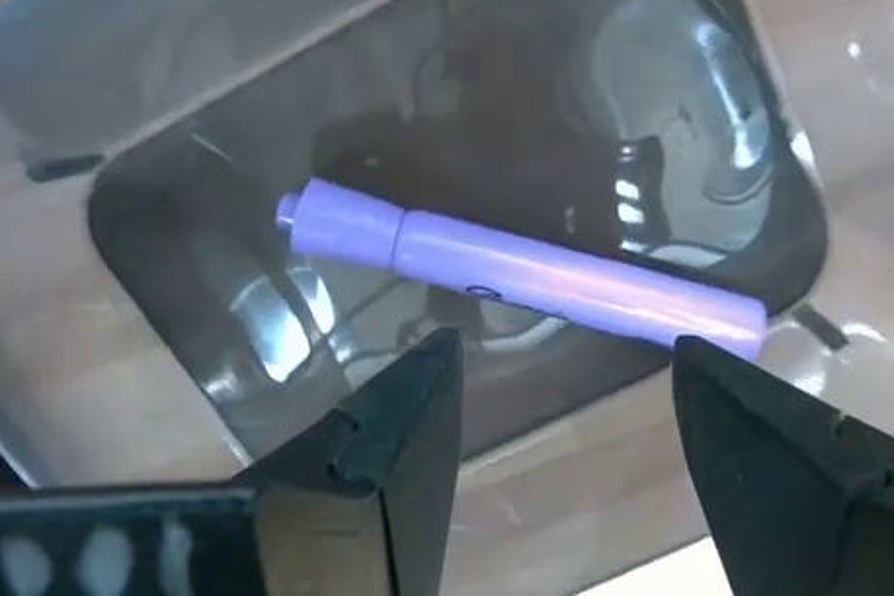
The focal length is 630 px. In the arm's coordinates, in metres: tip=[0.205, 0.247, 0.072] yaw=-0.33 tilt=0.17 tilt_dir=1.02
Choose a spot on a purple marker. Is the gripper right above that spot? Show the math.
Purple marker: pixel (524, 264)
Where the gripper would land: (553, 291)
Error right in the image: about -0.008 m
Error up in the image: about 0.007 m
Image right, in the arm's axes = (cos(yaw), sin(yaw)) = (cos(-0.33), sin(-0.33)) = (0.946, -0.324)
Image up, in the arm's axes = (-sin(yaw), cos(yaw)) = (0.324, 0.946)
Move = error right * image right + error up * image up = -0.008 * (0.946, -0.324) + 0.007 * (0.324, 0.946) = (-0.005, 0.009) m
New position = tip + move = (0.205, 0.247) + (-0.005, 0.009) = (0.200, 0.256) m
Length of the move = sqrt((-0.005)^2 + 0.009^2) = 0.010 m
Lined up (within 0.02 m)? 0.010 < 0.02, so yes
